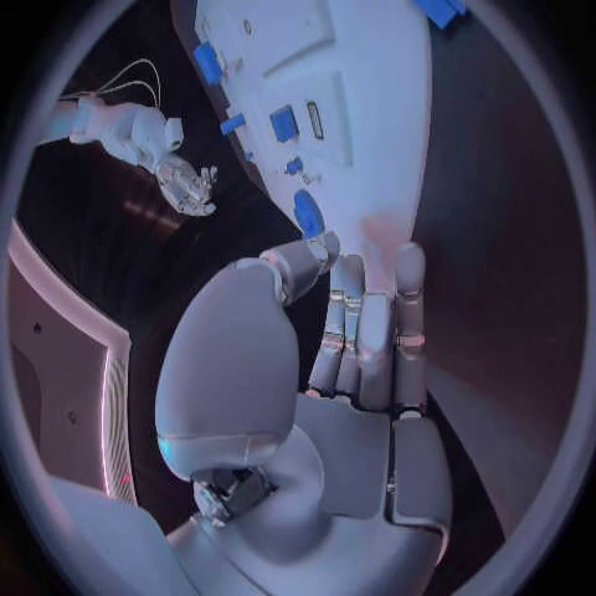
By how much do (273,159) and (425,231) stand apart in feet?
0.723

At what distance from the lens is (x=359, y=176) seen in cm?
11.0

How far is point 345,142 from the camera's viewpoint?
94mm

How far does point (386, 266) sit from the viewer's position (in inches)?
5.71

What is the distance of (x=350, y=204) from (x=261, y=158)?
0.648 ft

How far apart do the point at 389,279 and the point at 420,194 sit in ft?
0.278

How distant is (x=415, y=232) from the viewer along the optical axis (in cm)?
9.6

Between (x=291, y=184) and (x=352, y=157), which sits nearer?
(x=352, y=157)

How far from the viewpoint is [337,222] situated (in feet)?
0.590

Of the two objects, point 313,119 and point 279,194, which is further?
point 279,194

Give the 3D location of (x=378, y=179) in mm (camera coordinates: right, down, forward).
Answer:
(54, -66, 97)

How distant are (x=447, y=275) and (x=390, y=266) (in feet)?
0.185

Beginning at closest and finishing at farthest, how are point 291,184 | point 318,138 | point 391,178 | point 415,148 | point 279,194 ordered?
point 415,148 → point 391,178 → point 318,138 → point 291,184 → point 279,194

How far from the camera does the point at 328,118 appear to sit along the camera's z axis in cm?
8.7

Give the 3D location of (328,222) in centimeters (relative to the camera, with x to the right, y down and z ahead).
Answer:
(3.5, -7.5, 19.8)

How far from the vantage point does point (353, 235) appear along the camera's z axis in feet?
0.547

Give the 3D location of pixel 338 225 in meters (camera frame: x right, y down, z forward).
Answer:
(0.044, -0.067, 0.181)

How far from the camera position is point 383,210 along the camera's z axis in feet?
0.364

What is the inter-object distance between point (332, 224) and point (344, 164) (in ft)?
0.286

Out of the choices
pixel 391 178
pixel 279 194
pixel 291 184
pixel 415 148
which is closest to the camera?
pixel 415 148

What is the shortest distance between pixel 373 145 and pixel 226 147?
1.883 ft

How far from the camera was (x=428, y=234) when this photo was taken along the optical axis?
86mm
